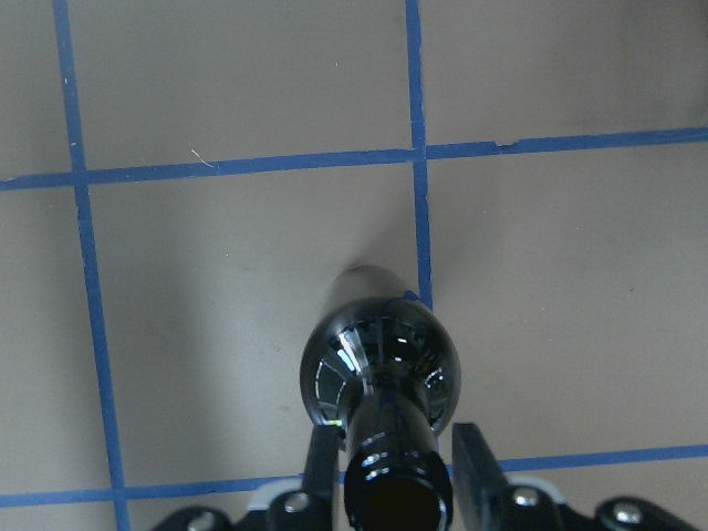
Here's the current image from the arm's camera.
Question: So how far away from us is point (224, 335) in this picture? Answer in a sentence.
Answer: From the lens, point (224, 335) is about 37.7 centimeters away.

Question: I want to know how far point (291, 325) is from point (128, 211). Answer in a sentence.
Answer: The direct distance between point (291, 325) and point (128, 211) works out to 14.2 centimeters.

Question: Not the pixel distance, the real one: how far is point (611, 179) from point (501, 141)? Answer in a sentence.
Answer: Point (501, 141) lies at a distance from point (611, 179) of about 8.5 centimeters.

